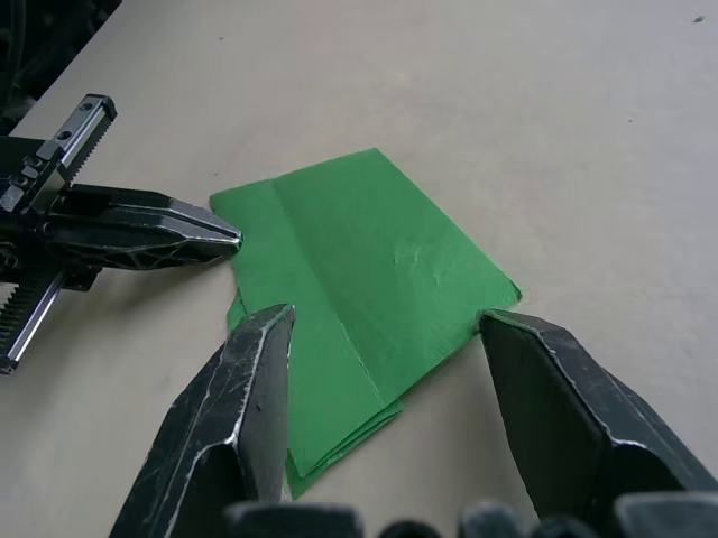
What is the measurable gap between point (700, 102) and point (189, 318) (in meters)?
0.191

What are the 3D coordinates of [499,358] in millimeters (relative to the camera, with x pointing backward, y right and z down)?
(-91, 29, 19)

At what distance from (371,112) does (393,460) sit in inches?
5.63

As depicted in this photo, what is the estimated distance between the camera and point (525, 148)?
145mm

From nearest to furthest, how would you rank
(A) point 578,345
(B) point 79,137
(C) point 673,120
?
(A) point 578,345, (C) point 673,120, (B) point 79,137

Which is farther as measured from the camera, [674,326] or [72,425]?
[72,425]

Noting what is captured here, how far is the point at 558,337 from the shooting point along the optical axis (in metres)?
0.076

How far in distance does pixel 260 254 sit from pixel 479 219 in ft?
0.281

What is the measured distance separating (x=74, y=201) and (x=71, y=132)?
0.027 metres

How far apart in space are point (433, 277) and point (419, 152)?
6.0 centimetres

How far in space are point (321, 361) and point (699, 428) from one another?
89 millimetres

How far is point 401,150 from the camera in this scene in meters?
0.170

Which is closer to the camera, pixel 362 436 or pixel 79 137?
pixel 362 436

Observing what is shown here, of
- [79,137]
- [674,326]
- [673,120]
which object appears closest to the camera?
[674,326]

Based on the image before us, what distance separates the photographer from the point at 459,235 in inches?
5.32

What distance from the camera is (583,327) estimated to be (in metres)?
0.109

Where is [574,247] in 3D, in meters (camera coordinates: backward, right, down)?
(-0.121, 0.060, -0.005)

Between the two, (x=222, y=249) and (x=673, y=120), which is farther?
(x=222, y=249)

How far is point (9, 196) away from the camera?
0.500 ft

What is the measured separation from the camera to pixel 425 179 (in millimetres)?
156

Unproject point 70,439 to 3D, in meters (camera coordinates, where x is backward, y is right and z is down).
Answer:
(-0.175, -0.117, 0.071)

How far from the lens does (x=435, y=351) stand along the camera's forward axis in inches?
4.45

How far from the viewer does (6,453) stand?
0.619 ft
